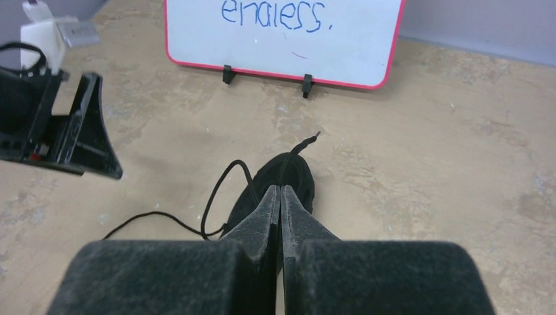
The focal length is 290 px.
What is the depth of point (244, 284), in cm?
4.2
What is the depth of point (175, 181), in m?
0.458
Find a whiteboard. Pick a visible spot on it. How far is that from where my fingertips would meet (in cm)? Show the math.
Where the fingertips would meet: pixel (280, 191), depth ≈ 15.0 cm
Whiteboard: pixel (327, 39), depth ≈ 47.3 cm
Forward = object depth - fingertip depth = 47.3 - 15.0 = 32.3 cm
Right of the fingertips ≈ 7.5 cm
Down from the fingertips ≈ -21.9 cm
Total distance = √(forward² + right² + down²) = √(32.3² + 7.5² + (-21.9)²) = 39.7 cm
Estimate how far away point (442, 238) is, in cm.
39.2
